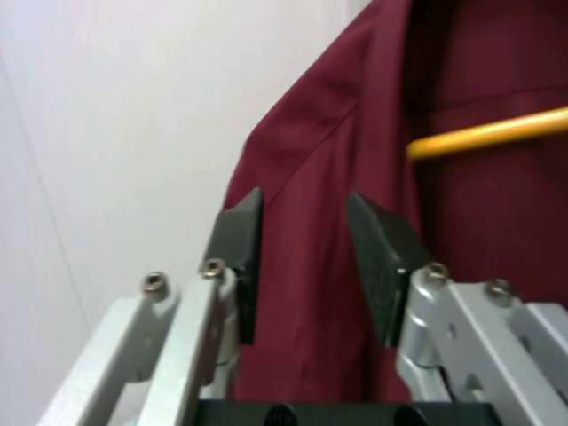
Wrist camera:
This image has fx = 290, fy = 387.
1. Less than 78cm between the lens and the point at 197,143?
yes
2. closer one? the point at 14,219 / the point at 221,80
point at 14,219
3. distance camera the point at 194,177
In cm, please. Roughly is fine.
59
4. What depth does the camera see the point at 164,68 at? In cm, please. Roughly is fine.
54
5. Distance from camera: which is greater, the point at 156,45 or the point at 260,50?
point at 260,50
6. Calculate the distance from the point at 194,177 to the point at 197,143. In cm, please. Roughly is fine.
5
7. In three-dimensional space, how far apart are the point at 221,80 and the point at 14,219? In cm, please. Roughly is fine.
40
